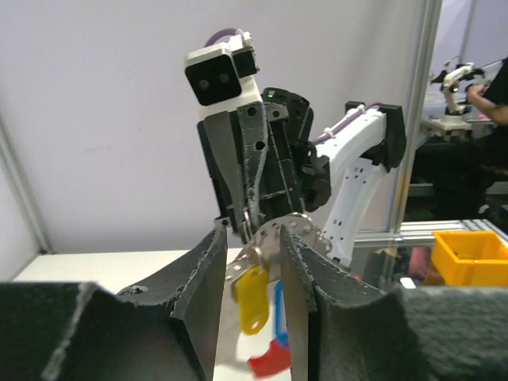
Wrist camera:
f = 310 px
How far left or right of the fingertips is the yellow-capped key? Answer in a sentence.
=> The TCP must translate sideways to align with the yellow-capped key, by 0.2 centimetres to the left.
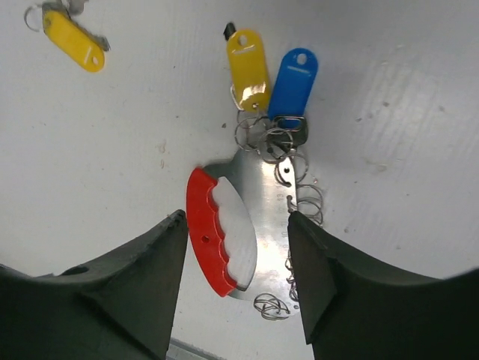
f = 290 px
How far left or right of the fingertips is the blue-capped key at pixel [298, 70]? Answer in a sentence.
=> The TCP must translate sideways to align with the blue-capped key at pixel [298, 70], by 3.5 centimetres to the right.
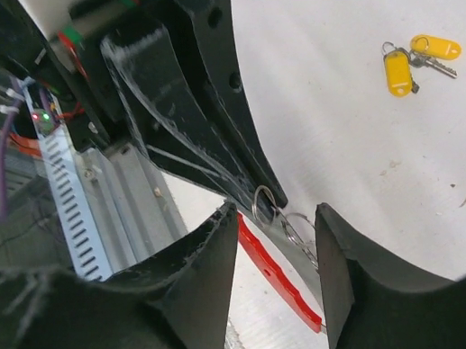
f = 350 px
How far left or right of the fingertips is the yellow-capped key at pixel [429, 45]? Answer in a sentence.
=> The TCP must translate sideways to align with the yellow-capped key at pixel [429, 45], by 15.1 centimetres to the right.
